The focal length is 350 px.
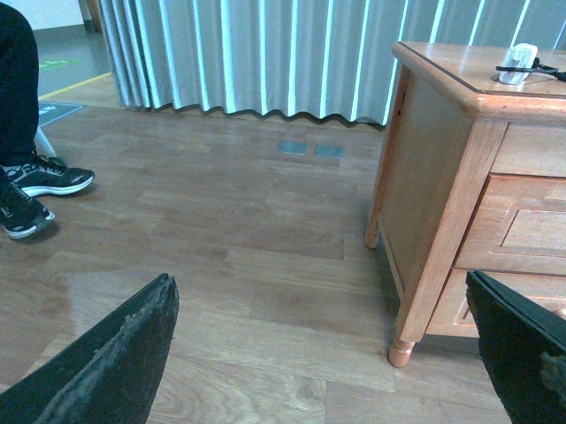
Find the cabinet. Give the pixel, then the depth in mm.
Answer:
[424,169], 572 mm

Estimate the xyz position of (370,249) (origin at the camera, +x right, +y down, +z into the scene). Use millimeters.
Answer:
(248, 92, 992)

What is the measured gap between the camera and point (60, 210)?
3.638 feet

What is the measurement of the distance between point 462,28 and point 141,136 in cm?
152.9

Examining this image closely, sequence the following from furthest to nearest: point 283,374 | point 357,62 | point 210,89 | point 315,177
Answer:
point 210,89 > point 357,62 > point 315,177 > point 283,374

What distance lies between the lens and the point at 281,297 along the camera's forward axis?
82.8cm

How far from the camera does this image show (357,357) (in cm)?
69.3

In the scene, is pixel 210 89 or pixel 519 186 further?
pixel 210 89

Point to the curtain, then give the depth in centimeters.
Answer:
(265, 54), 176.4 centimeters

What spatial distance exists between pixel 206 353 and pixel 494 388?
0.674 meters

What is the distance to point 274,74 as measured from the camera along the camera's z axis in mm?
1834

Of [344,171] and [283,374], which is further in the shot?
[344,171]

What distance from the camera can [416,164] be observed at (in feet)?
2.029

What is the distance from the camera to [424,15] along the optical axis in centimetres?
153.8

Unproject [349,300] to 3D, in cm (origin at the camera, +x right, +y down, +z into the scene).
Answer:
(15.7, 19.6, 82.3)

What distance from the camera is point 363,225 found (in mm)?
1096

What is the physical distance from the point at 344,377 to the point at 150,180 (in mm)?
985

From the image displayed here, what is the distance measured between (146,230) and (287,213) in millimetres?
434

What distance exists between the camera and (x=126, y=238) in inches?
39.39
